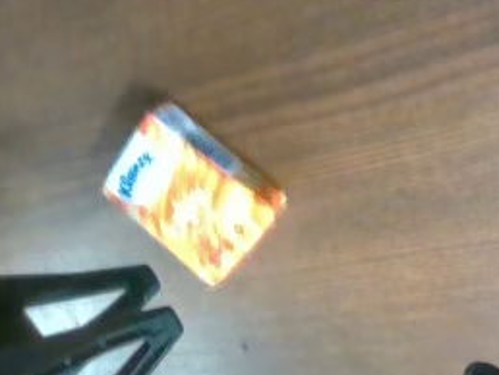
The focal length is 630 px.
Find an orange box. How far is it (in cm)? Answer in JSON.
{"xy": [200, 200], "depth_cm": 29.0}
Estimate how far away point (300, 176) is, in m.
0.29
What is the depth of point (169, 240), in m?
0.30
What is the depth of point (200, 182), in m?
0.29
